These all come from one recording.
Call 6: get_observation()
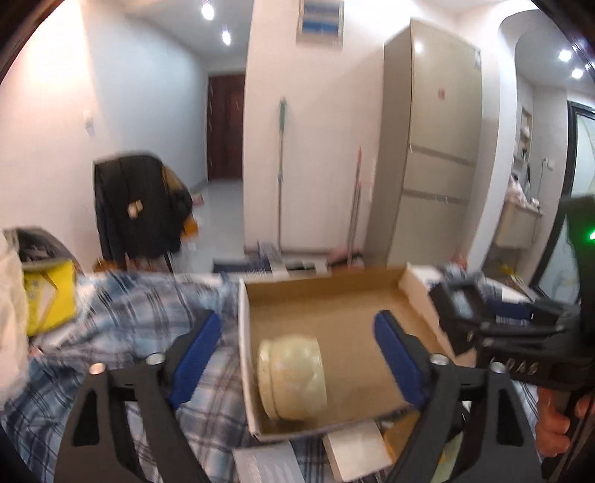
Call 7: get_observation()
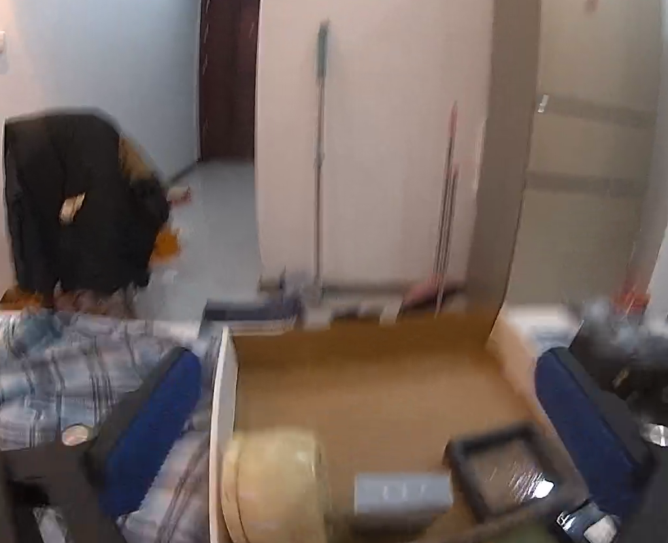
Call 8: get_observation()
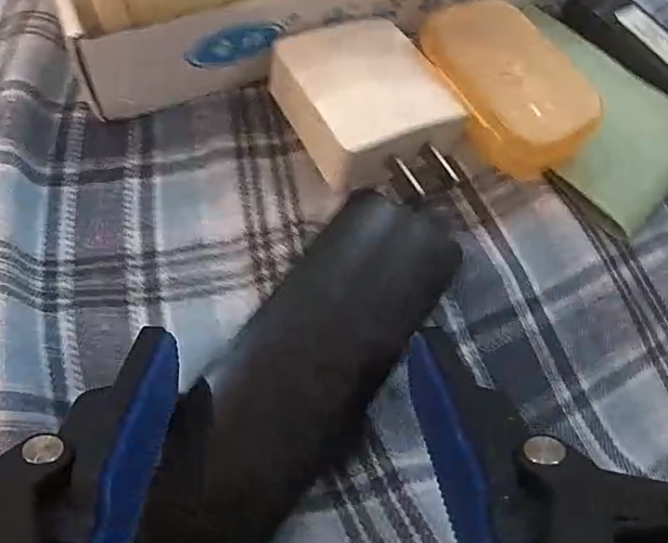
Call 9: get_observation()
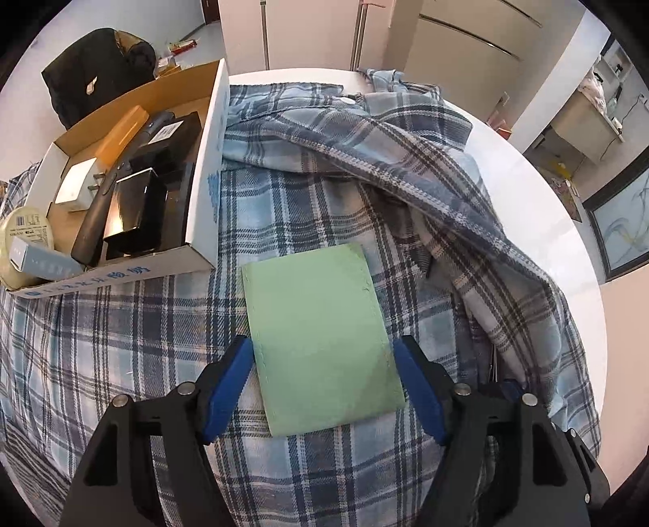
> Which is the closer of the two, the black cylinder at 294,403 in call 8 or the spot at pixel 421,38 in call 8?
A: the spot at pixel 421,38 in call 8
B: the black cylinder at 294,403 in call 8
B
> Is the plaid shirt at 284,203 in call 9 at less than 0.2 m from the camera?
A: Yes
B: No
A
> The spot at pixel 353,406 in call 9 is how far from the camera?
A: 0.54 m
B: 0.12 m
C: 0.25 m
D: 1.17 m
B
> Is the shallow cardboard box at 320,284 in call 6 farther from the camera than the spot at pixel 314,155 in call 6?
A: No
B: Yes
A
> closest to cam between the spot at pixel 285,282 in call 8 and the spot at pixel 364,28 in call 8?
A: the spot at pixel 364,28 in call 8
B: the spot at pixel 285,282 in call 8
B
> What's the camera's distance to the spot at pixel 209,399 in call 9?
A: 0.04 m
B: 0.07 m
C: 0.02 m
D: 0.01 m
B
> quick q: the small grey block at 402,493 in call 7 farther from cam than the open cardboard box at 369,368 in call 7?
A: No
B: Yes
A
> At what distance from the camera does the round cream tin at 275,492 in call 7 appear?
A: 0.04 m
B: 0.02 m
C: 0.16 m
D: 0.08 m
C
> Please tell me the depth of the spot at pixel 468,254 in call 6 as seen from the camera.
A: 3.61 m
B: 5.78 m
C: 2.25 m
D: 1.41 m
D
